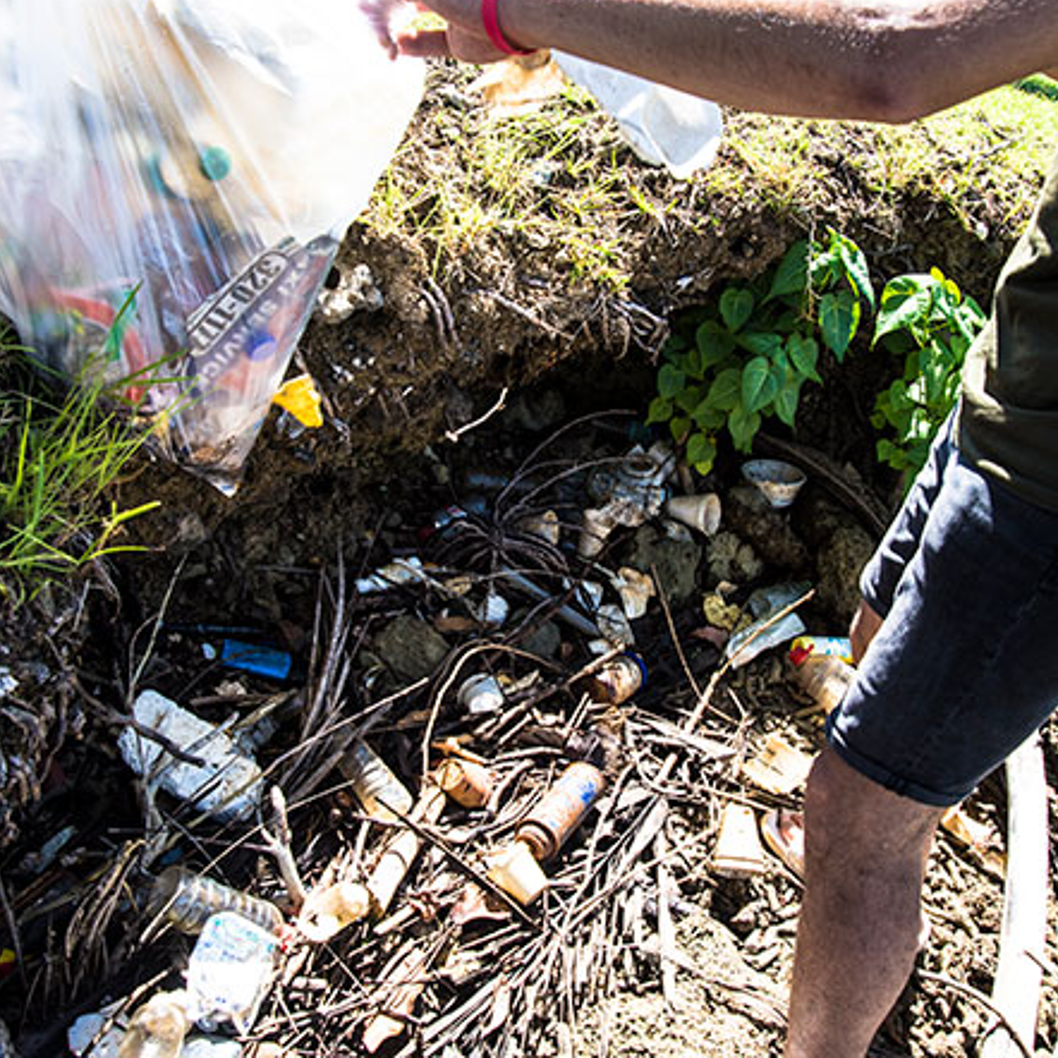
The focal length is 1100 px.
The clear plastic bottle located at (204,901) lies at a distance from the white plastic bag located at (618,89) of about 1.18 m.
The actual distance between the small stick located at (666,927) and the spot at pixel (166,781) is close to 0.74 m.
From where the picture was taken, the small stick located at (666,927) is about 1.59 m away.
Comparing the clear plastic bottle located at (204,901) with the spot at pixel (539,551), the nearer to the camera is the clear plastic bottle located at (204,901).
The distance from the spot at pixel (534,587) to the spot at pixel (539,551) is 0.06 m.
